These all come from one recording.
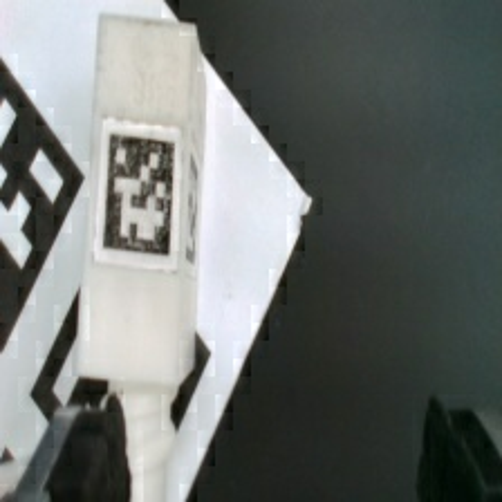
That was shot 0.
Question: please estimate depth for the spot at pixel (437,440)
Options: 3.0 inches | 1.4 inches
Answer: 3.0 inches

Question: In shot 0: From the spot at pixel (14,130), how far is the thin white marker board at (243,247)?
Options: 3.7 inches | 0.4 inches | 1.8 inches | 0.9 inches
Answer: 3.7 inches

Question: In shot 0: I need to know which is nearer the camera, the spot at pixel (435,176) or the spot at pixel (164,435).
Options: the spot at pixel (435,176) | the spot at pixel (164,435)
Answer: the spot at pixel (164,435)

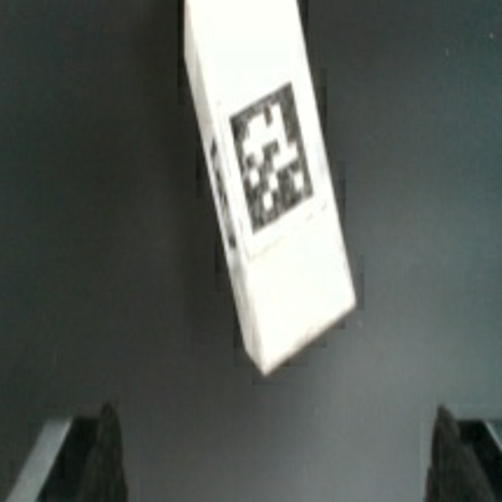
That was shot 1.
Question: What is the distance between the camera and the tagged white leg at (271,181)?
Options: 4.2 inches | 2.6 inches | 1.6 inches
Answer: 4.2 inches

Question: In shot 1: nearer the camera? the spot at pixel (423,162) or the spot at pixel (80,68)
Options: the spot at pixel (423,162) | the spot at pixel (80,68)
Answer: the spot at pixel (80,68)

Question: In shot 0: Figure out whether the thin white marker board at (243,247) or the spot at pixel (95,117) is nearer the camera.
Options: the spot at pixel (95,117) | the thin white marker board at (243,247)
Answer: the spot at pixel (95,117)

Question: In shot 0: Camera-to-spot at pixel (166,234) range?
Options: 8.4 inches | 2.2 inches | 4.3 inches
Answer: 4.3 inches

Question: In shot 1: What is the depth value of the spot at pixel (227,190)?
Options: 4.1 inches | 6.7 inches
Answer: 4.1 inches

